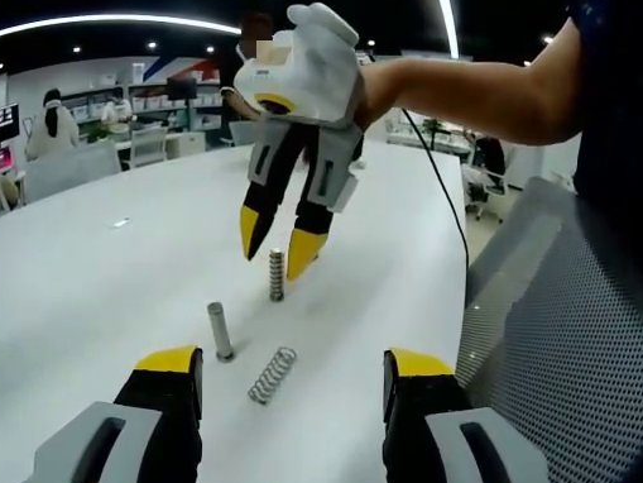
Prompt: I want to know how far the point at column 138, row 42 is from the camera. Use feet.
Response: 9.2 feet.

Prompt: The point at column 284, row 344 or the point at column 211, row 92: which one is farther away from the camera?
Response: The point at column 211, row 92.

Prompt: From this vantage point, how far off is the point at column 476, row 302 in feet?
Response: 1.0 feet.

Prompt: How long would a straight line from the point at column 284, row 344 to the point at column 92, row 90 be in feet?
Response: 16.3 feet.

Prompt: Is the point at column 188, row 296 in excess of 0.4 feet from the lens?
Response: Yes.

